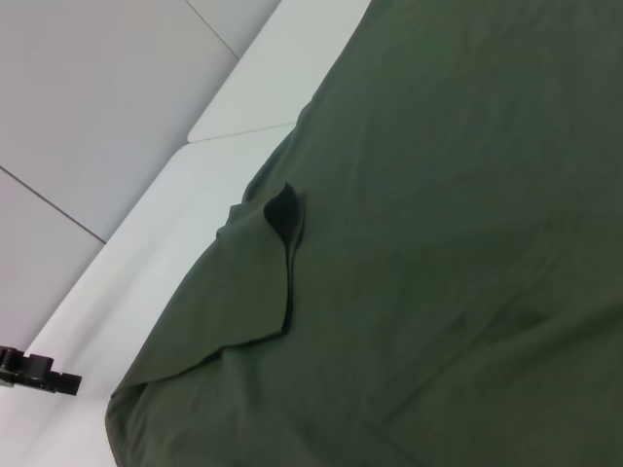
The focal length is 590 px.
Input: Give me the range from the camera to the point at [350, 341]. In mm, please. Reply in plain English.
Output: I'd say 411 mm.
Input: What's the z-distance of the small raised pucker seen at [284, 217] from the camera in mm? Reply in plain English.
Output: Approximately 552 mm.
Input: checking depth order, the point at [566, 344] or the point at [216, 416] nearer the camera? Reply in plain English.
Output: The point at [566, 344] is closest.
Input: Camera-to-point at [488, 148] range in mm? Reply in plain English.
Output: Looks like 443 mm.
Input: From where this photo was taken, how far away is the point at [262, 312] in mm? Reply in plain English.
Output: 500 mm from the camera.
